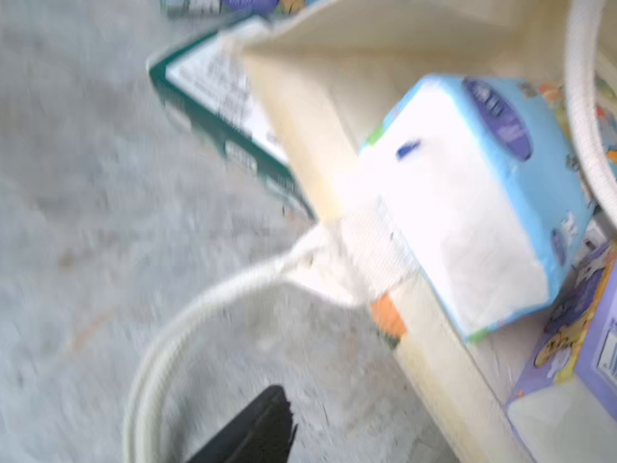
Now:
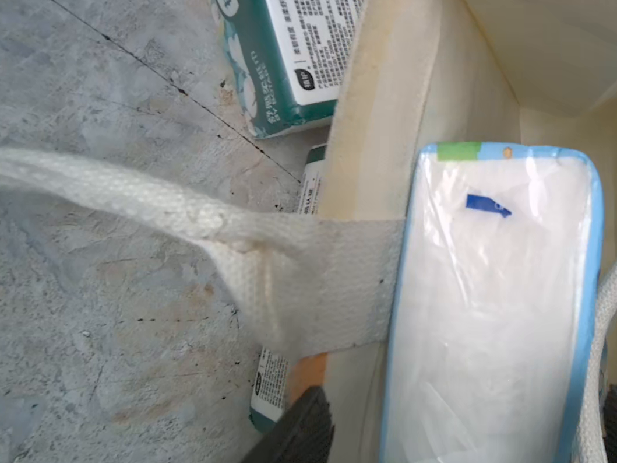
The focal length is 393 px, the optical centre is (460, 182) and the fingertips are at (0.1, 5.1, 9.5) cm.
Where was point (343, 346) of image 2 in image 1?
[394, 283]
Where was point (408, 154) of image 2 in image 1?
[349, 160]
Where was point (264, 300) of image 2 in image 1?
[327, 288]
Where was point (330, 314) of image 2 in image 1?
[370, 270]
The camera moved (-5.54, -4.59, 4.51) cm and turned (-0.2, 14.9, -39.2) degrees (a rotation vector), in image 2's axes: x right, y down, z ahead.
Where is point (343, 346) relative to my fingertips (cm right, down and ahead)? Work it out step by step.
In image 1: (394, 283)
Lens distortion: small
Corrected for the turn = (394, 283) rotated by (0.2, -14.9, 39.2) degrees = (234, 185)
Shift in y = 185 − 346 = -161 px
Pixels from centre = 185 − 182 = 3 px
Depth = (focal length × move down − pixels from centre × move ahead) ÷ shift = (393 × (-4.59) − 3 × 4.51) ÷ (-161) = (-1803.87 − 13.53) ÷ (-161) = -1817.4 ÷ (-161) = 11.3 cm
Right of the camera ≈ -3.3 cm
Down from the camera ≈ 4.3 cm
From the fingertips = (right, down, depth) − fingertips = (-3.3, 4.3, 11.3) − (0.1, 5.1, 9.5) = (-3.4, -0.8, 1.8) cm
Between the fingers? no
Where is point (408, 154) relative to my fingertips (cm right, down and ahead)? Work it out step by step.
In image 1: (349, 160)
Lens distortion: small
Corrected for the turn = (349, 160) rotated by (0.2, -14.9, 39.2) degrees = (281, 48)
Shift in x = 281 − 408 = -127 px
Pixels from centre = 281 − 460 = -179 px
Depth = (focal length × move right − pixels from centre × move ahead) ÷ shift = (393 × (-5.54) − (-179) × 4.51) ÷ (-127) = (-2177.22 − (-807.29)) ÷ (-127) = -1369.93 ÷ (-127) = 10.8 cm
Right of the camera = (x − centre x) × depth ÷ focal length = (408 − 460) × 10.8 ÷ 393 = -1.4 cm
Down from the camera = (y − centre y) × depth ÷ focal length = (154 − 182) × 10.8 ÷ 393 = -0.8 cm
From the fingertips = (right, down, depth) − fingertips = (-1.4, -0.8, 10.8) − (0.1, 5.1, 9.5) = (-1.5, -5.9, 1.3) cm
Between the fingers? no
